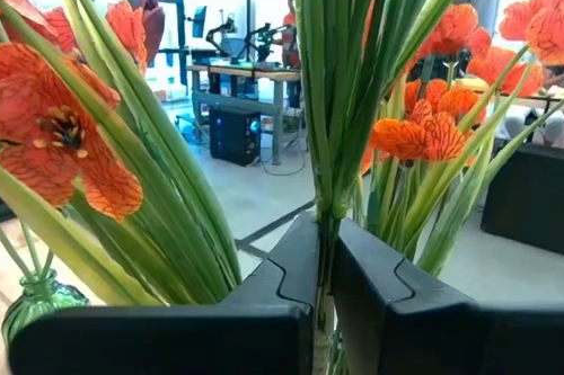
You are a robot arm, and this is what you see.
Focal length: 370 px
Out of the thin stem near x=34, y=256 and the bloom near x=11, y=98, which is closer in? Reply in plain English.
Going with the bloom.
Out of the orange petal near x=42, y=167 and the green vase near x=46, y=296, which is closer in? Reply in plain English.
Going with the orange petal.
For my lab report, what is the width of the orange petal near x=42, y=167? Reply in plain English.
0.011m or so.
